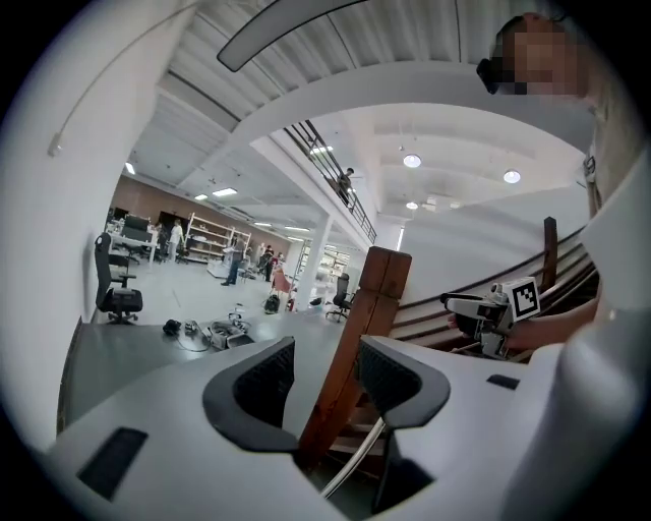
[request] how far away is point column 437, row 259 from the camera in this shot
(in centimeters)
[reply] approximately 157.7 cm
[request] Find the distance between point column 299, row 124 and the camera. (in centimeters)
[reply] approximately 229.1 cm
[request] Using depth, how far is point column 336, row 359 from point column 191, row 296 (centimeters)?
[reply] approximately 358.6 cm
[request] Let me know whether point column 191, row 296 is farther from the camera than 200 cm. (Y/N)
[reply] Y
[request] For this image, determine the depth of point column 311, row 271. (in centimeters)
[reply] approximately 358.9 cm
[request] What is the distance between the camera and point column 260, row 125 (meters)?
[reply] approximately 1.290 m
